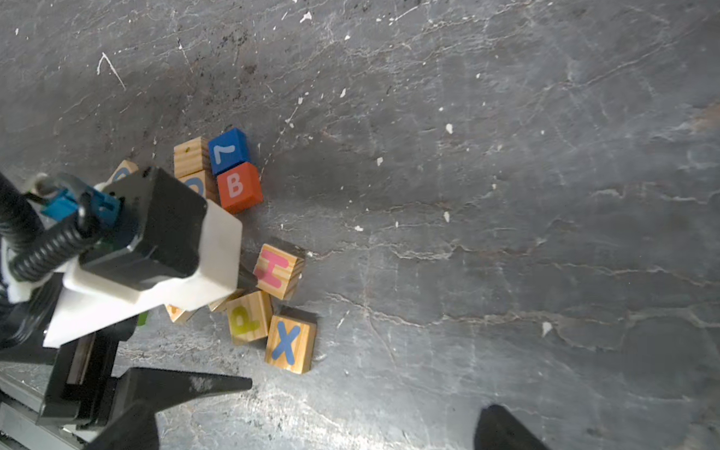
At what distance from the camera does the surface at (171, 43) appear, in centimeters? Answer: 34.6 centimeters
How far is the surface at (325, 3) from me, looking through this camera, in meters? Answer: 0.300 meters
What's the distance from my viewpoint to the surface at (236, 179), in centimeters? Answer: 27.8 centimeters
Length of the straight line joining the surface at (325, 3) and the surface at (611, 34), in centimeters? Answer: 20.2 centimeters
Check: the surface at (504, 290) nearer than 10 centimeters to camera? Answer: no
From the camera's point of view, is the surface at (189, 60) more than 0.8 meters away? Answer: no
